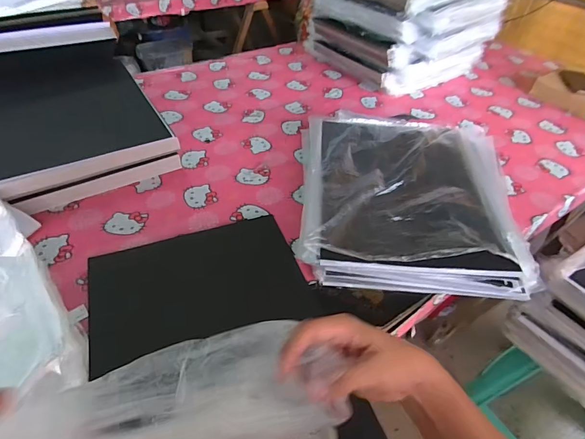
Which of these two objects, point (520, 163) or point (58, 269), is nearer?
point (58, 269)

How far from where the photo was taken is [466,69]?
151.1cm

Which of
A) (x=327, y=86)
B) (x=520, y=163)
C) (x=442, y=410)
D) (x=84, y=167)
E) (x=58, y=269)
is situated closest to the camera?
(x=442, y=410)

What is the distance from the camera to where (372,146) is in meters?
1.021

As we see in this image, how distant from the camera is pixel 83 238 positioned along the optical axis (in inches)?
31.77

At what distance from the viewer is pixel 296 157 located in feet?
3.460

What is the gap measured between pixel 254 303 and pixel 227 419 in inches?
15.51

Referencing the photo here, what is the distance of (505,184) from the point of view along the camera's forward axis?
3.140 ft

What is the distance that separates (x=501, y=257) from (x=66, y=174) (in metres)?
0.914

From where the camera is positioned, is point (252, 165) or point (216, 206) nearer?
point (216, 206)

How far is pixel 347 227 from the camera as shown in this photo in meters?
0.800

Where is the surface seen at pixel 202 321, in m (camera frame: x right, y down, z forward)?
(-0.178, 0.200, 0.757)

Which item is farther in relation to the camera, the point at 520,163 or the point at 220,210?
the point at 520,163

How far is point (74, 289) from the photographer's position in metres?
0.714

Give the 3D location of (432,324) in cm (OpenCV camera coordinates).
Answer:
(58.7, 43.8, 163.2)

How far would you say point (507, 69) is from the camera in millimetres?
1581

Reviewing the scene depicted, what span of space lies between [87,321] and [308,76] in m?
1.177

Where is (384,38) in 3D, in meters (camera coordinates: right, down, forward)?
(0.308, -0.611, 1.254)

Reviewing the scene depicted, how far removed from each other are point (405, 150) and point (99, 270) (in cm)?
77.6

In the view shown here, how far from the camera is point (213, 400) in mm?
360

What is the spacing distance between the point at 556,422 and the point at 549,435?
0.066 meters

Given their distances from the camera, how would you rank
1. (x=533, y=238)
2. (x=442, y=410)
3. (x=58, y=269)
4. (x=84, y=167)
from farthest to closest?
(x=533, y=238), (x=84, y=167), (x=58, y=269), (x=442, y=410)

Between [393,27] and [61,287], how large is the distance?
3.870 ft
